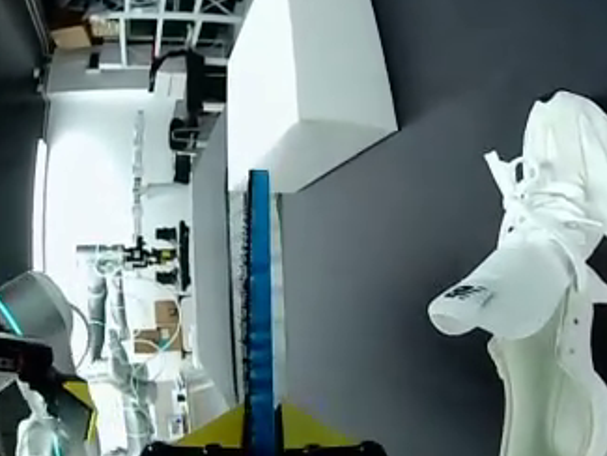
Operator: Distance of the shoe seen at (576, 288) from camera < 40 cm?
Robot: yes
Operator: For this image, determine the depth of pixel (449, 243).
Robot: about 41 cm
Operator: In this picture, how far from the camera is pixel (395, 92)?
Robot: about 50 cm
